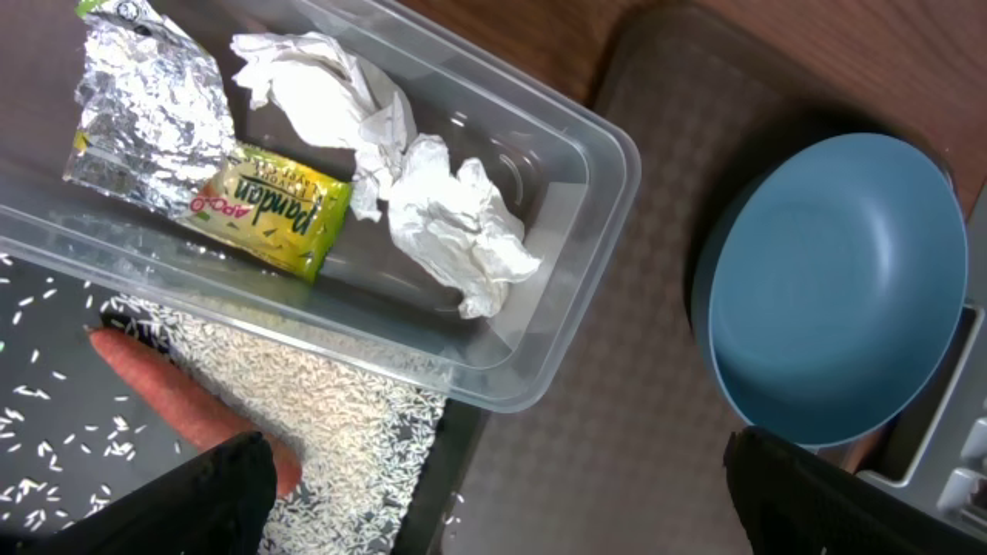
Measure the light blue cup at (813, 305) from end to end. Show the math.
Physical size ≈ 18.8 cm
Endpoints: (715, 371), (958, 210)
Size in pixels = sqrt((958 - 715)^2 + (371 - 210)^2) = 291 px
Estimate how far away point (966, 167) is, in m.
0.387
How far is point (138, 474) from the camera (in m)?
0.275
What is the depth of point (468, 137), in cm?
28.2
